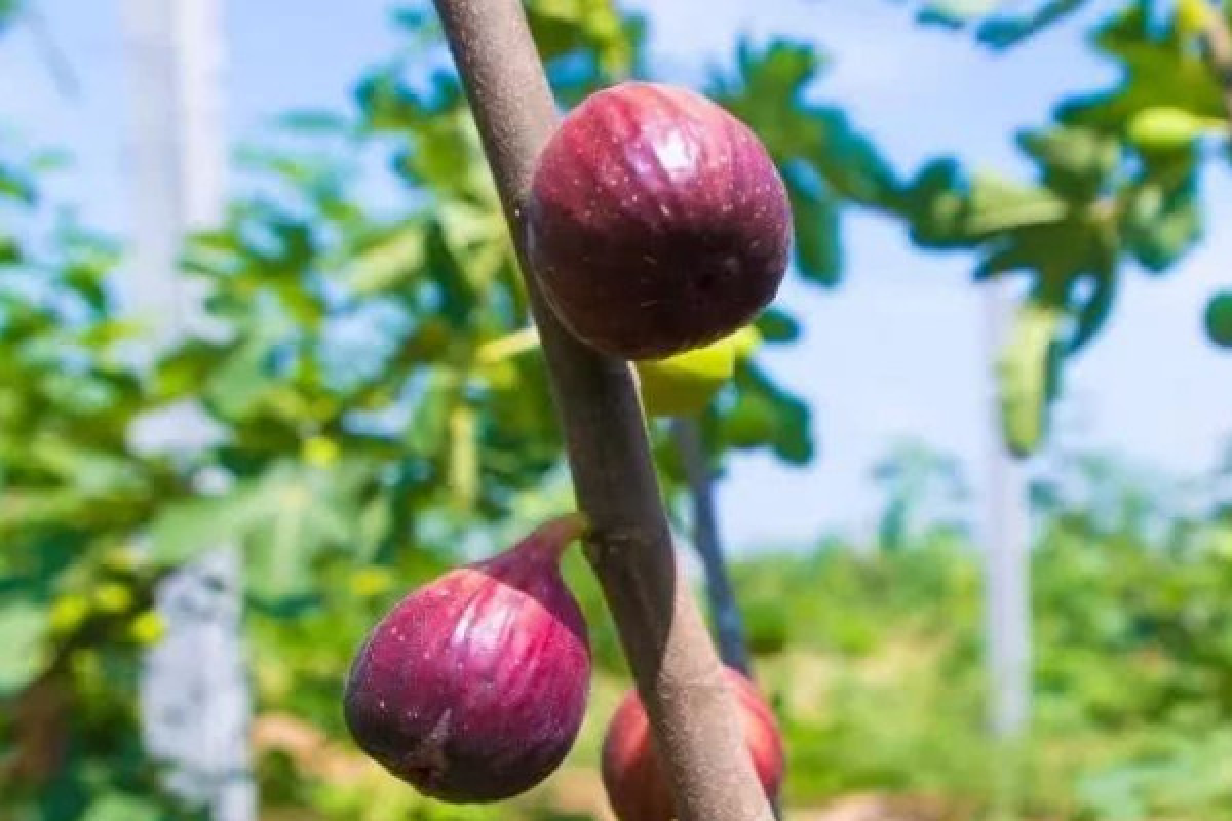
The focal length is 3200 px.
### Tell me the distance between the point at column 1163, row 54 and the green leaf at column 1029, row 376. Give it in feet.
0.7ft.

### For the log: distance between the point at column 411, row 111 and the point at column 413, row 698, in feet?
3.6ft.

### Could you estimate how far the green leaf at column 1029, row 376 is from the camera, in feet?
6.6ft.

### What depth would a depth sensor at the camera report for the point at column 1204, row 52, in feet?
6.3ft.

